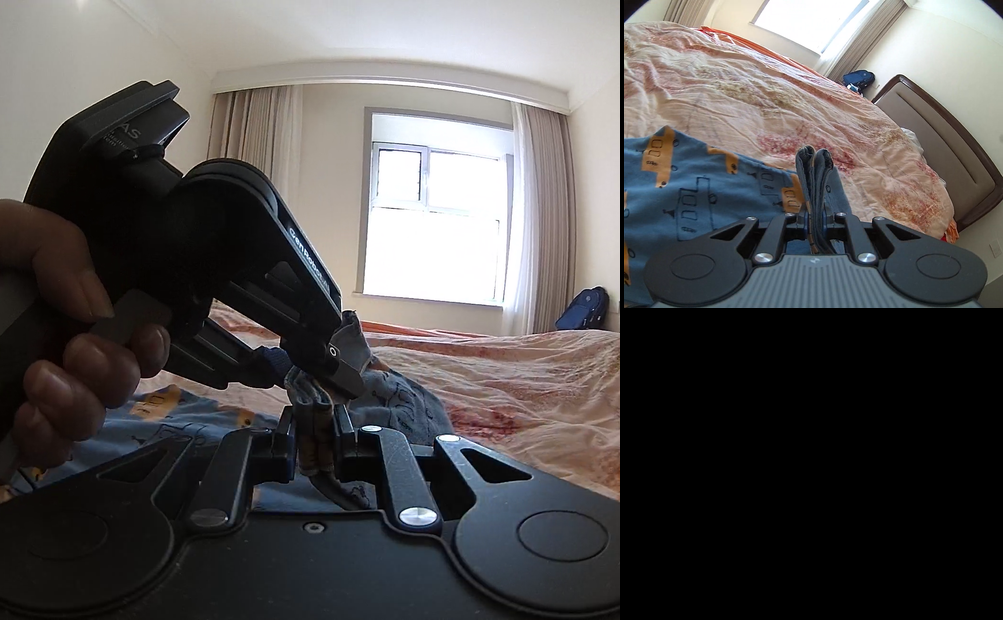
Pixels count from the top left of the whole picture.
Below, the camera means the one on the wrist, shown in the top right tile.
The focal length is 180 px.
Report the depth value at the padded headboard at (943, 146). Report lengths in cm. Tell me briefly.
Answer:
From the viewpoint of this photo, the padded headboard at (943, 146) is 124.7 cm away.
From where this photo was taken, how far away is the blue backpack at (858, 78) in cm? Tell me briefly.
Answer:
From where the picture was taken, the blue backpack at (858, 78) is about 229.7 cm away.
What's the distance from my viewpoint to the wrinkled cream quilt at (766, 99) in cm? Tell me briefly.
Answer:
The wrinkled cream quilt at (766, 99) sits 39.1 cm from the camera.
